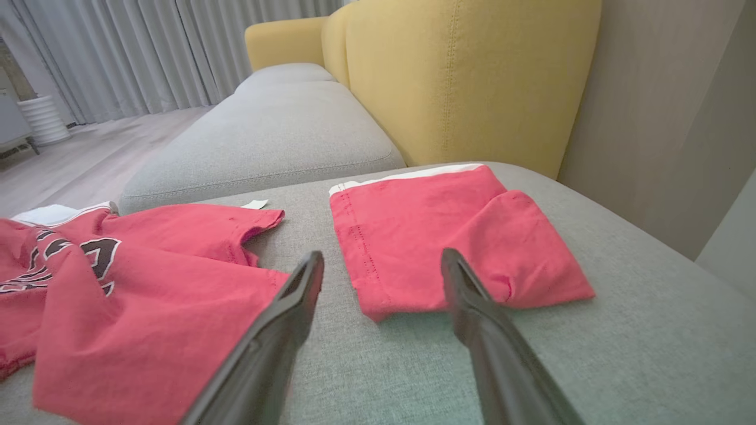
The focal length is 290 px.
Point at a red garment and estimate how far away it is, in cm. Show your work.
Pixel: (405, 216)
Opposite edges: (345, 261), (551, 226)
Size in the image = sqrt((551 - 345)^2 + (261 - 226)^2) = 209 px
Real size: about 15.4 cm
Distance from the camera = focal length * real size / size in the image = 290 * 15.4 / 209 = 21.4 cm
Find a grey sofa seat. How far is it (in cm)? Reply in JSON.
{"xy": [290, 133], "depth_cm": 61.8}
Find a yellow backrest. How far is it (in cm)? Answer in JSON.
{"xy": [465, 74], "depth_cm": 47.8}
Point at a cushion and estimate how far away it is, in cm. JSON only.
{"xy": [644, 349], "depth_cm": 16.5}
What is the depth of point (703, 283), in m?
0.212
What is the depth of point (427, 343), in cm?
17.3
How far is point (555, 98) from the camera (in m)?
0.522
